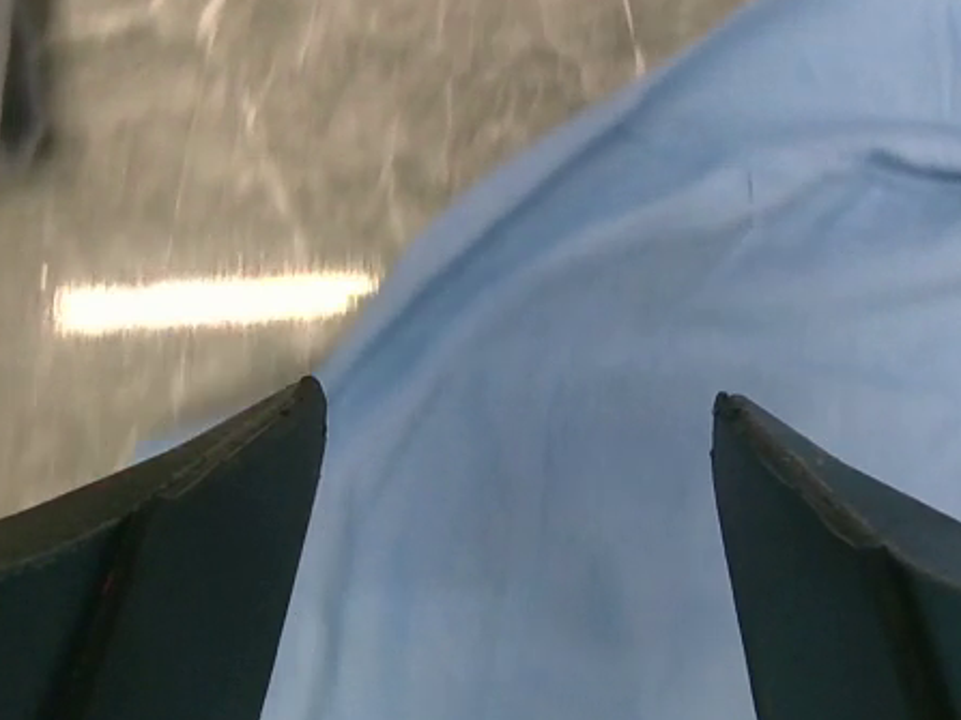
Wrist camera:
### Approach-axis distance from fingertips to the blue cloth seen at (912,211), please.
I'd say 14.3 cm.

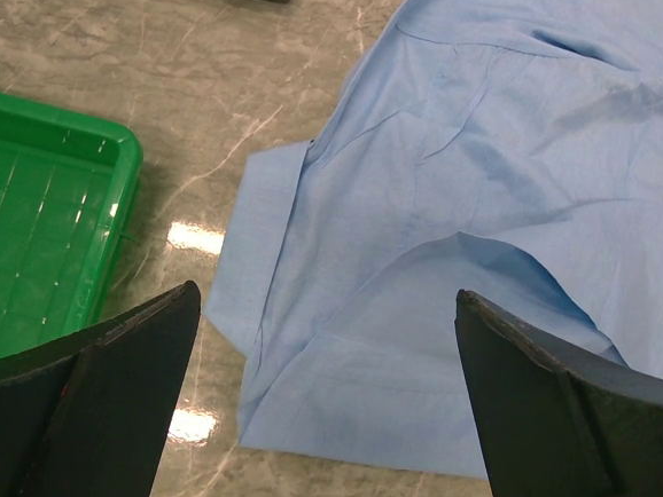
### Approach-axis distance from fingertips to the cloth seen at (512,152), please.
I'd say 22.2 cm.

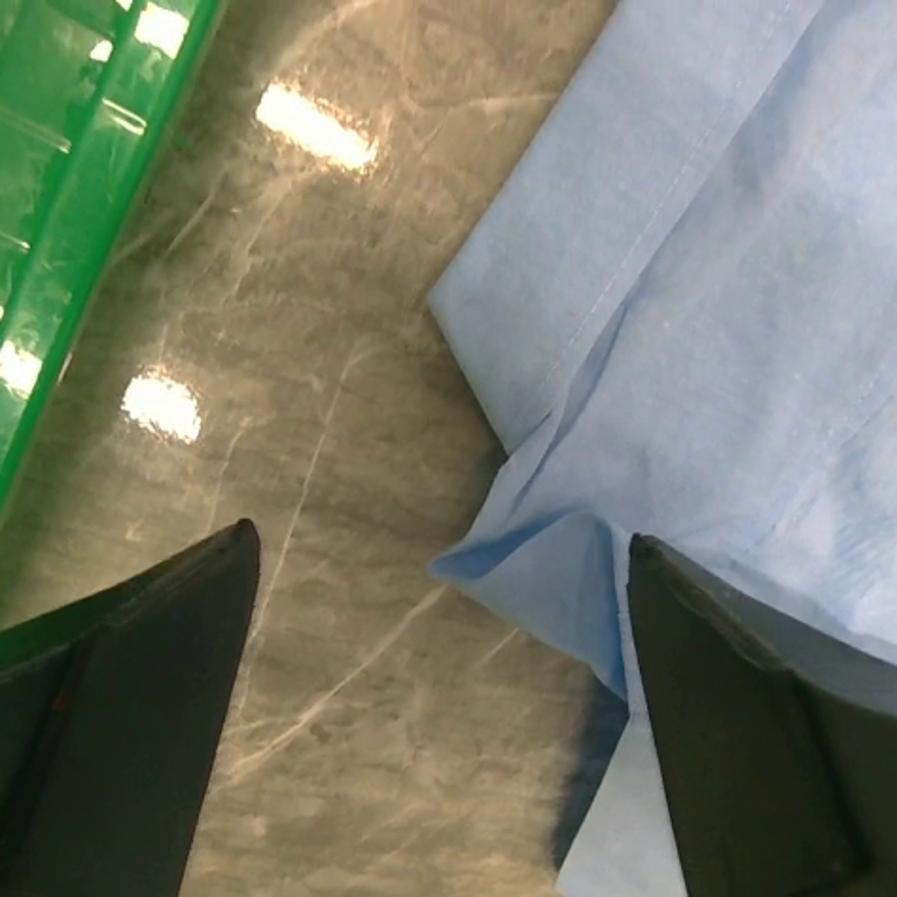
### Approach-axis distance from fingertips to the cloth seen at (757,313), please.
I'd say 8.8 cm.

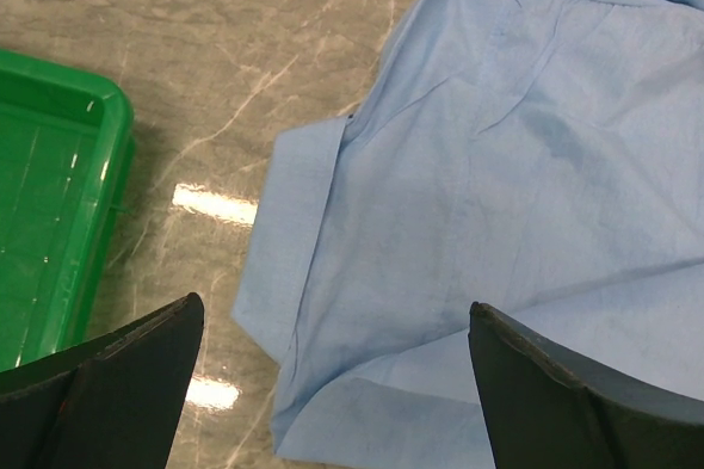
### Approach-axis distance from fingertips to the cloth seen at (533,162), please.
I'd say 18.3 cm.

